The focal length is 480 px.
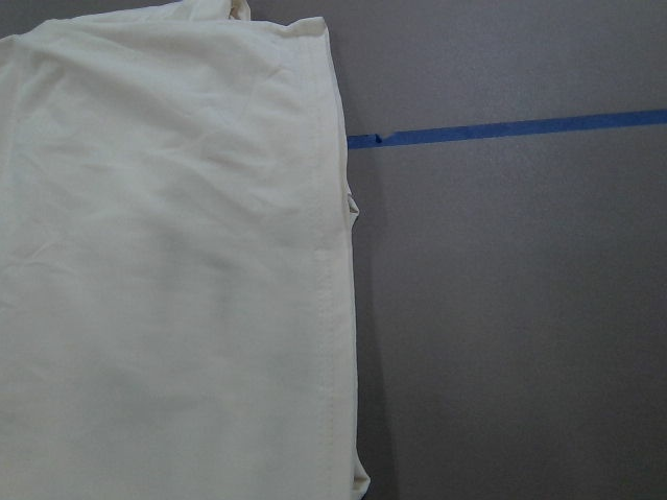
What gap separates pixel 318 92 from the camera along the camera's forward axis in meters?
0.321

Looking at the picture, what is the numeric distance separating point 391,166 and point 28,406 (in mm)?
254

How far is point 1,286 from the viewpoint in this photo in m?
0.299

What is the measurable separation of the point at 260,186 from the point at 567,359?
0.670ft

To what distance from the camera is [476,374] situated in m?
0.256

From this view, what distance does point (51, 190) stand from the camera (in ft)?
1.063

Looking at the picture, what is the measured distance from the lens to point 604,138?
293 millimetres

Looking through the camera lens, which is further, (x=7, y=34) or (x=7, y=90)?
(x=7, y=34)

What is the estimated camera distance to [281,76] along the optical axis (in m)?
0.333

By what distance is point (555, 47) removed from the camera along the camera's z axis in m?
0.320

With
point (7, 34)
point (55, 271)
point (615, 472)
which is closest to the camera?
point (615, 472)

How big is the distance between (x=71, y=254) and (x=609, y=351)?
1.036 feet

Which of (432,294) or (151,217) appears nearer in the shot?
(432,294)

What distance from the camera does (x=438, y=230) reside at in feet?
0.941

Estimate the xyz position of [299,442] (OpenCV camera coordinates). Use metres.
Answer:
(-0.018, 0.099, 0.250)

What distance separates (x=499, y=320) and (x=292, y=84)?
20.4 cm

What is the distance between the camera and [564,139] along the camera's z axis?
296mm

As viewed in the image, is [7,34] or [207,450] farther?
[7,34]

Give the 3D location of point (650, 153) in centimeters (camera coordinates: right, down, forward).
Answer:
(18.9, -5.7, 28.6)

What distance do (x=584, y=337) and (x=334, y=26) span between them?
26.6cm

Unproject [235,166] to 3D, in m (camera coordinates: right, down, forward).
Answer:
(-0.065, -0.055, 0.318)

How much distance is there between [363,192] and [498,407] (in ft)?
0.477

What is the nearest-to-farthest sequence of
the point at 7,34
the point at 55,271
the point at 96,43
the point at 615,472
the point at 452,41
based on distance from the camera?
1. the point at 615,472
2. the point at 55,271
3. the point at 452,41
4. the point at 96,43
5. the point at 7,34
